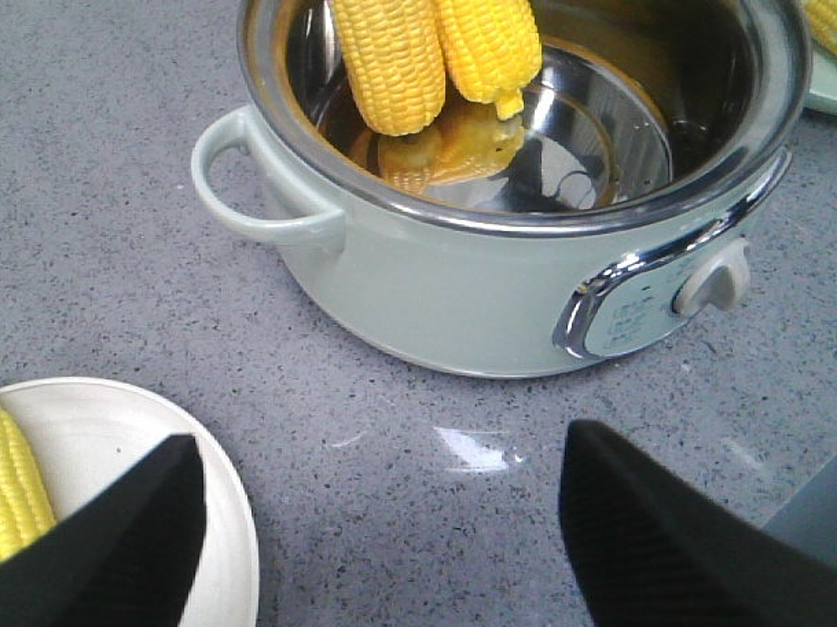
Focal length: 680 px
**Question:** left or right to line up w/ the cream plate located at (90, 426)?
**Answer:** left

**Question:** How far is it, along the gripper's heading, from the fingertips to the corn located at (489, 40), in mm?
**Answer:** 255mm

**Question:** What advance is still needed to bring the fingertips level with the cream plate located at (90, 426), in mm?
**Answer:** 187mm

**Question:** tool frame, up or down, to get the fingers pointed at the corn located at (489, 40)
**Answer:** up

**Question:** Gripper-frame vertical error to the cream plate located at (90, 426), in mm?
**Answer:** 106mm down

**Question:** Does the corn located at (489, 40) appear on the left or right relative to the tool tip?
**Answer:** right

